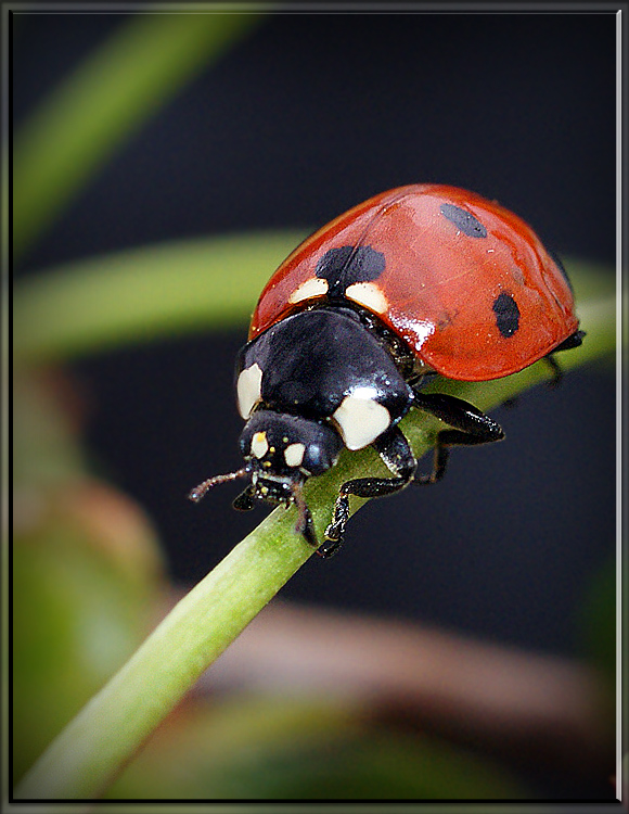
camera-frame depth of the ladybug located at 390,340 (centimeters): 2
